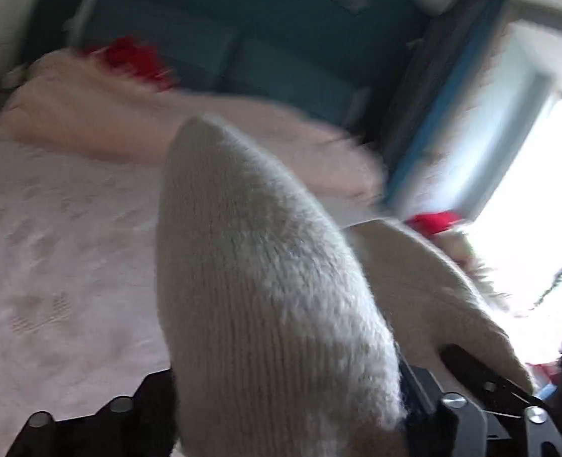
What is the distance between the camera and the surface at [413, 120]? 1.73 meters.
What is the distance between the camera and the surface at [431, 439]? 0.06 meters.
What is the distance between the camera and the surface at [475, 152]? 1.68 meters.
